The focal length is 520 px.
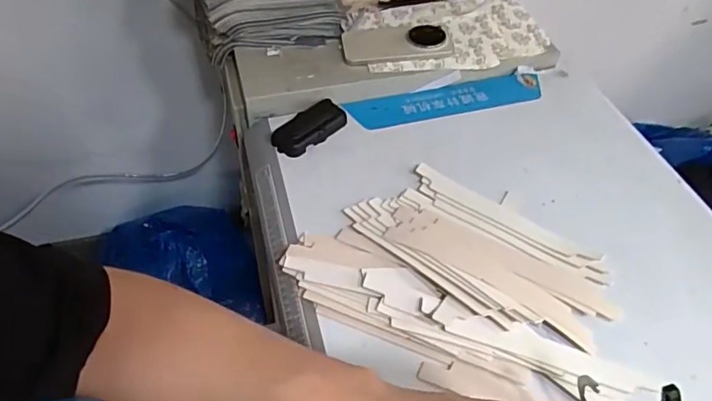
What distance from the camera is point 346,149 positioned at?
0.715 metres

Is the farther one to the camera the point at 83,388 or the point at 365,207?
the point at 365,207

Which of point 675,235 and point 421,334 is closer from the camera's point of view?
point 421,334

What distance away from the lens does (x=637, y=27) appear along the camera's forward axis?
1446 millimetres

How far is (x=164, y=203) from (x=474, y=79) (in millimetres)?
817

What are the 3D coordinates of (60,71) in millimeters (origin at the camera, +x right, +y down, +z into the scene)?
(-586, -256, 993)

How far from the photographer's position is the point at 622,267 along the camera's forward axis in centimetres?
59.1

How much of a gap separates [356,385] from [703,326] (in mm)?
410

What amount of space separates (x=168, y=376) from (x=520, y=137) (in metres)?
0.559

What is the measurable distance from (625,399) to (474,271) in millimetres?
173

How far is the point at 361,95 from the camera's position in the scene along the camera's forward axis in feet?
2.460

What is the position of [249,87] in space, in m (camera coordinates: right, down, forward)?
(-0.148, -0.156, 0.711)

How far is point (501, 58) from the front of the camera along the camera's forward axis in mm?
791

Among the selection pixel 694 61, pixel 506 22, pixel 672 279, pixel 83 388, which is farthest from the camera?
pixel 694 61

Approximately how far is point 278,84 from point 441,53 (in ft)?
0.801

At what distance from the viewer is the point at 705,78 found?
158.1cm

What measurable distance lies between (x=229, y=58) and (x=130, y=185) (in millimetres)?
562

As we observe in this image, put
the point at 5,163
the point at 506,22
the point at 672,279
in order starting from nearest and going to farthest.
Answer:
the point at 672,279, the point at 506,22, the point at 5,163

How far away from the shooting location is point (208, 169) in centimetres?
118.9

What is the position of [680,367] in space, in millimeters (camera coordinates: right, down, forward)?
(305, 158, 524)

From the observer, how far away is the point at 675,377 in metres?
0.519

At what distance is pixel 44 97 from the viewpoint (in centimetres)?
103.4

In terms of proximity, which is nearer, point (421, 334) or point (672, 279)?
point (421, 334)
